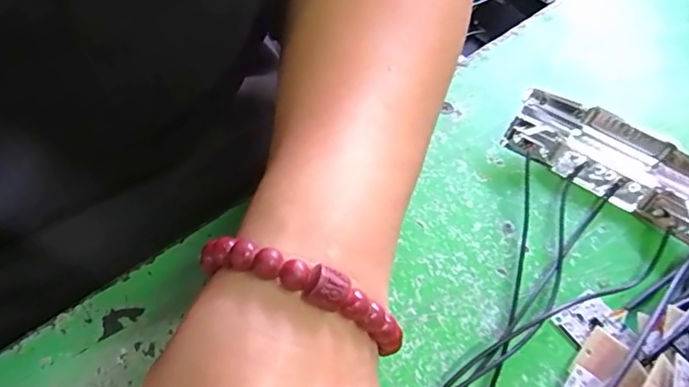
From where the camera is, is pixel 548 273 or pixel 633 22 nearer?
pixel 548 273

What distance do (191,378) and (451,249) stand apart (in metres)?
0.15

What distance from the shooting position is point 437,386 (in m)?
0.21

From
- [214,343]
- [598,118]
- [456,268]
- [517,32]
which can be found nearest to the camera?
[214,343]

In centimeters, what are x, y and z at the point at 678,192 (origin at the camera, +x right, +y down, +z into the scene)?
(15.2, -0.1, 25.6)

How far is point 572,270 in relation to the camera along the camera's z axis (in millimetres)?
241

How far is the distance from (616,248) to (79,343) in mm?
239

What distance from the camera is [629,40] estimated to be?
0.35 metres

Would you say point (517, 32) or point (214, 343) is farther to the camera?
point (517, 32)

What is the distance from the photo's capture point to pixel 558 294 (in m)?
0.23

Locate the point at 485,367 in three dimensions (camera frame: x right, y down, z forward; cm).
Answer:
(5.2, 6.6, 20.2)

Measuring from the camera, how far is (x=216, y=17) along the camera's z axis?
17.9 cm

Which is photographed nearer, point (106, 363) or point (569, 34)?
point (106, 363)

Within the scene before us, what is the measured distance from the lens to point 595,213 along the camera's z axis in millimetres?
262

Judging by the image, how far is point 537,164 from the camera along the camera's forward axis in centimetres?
27.1

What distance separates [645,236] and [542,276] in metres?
0.06

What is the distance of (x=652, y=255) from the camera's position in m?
0.25

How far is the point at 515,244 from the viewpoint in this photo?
0.24 meters

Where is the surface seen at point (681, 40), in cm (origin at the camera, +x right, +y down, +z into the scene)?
(21.3, -9.8, 35.5)

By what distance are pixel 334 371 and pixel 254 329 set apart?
2.4cm

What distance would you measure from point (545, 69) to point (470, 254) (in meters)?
0.14

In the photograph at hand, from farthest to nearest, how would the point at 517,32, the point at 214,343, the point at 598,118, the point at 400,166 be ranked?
the point at 517,32 > the point at 598,118 > the point at 400,166 > the point at 214,343

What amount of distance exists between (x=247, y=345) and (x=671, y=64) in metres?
0.33
